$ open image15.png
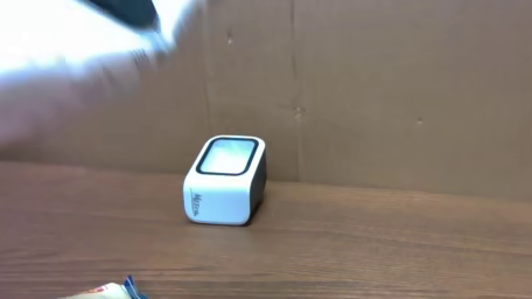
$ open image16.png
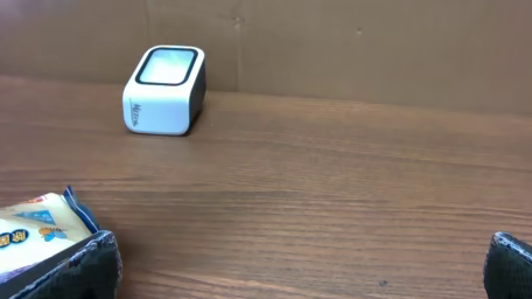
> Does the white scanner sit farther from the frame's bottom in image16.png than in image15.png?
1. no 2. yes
2.
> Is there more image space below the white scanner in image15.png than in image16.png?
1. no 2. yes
1.
